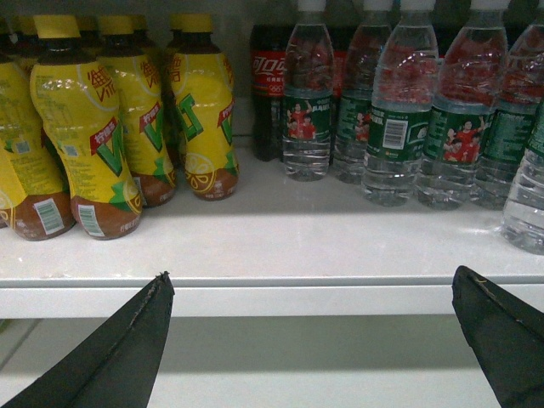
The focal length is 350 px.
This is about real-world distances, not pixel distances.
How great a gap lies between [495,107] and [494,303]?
0.348 meters

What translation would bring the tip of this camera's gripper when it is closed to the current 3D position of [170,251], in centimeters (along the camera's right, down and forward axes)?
(-11.7, 1.6, 24.2)

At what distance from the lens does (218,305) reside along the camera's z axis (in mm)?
308

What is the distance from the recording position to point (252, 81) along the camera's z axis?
482mm

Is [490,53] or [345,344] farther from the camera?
[345,344]

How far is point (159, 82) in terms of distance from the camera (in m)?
0.362

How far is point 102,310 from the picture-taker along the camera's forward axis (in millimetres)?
312

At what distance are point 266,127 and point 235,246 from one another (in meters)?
0.223

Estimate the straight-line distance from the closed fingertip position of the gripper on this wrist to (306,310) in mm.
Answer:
223

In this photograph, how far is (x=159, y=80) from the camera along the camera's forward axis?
14.27 inches

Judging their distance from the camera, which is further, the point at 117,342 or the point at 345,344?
the point at 345,344

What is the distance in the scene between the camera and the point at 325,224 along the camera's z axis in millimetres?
385

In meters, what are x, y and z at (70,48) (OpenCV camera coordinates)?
(-0.172, -0.136, 0.280)

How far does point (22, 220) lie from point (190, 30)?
255mm

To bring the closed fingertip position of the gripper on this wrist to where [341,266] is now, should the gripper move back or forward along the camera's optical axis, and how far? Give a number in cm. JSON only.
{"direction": "forward", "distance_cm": 22.3}

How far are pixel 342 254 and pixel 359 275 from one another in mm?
33

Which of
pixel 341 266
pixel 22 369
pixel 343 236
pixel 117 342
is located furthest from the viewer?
pixel 22 369

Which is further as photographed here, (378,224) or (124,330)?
(378,224)

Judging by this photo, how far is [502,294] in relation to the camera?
0.084 meters

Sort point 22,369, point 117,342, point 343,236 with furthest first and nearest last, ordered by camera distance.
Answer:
1. point 22,369
2. point 343,236
3. point 117,342

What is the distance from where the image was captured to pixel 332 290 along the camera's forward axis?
30.7 cm

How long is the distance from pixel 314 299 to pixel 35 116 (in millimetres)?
304

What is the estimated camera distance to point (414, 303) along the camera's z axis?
12.35 inches

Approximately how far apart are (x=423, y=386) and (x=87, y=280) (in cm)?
45.5

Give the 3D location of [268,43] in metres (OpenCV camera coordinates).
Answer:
(-0.013, -0.221, 0.442)

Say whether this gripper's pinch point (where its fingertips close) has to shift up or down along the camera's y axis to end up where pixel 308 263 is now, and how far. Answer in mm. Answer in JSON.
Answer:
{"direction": "down", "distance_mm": 26}

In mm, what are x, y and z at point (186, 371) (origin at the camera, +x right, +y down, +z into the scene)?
(-134, 233, 498)
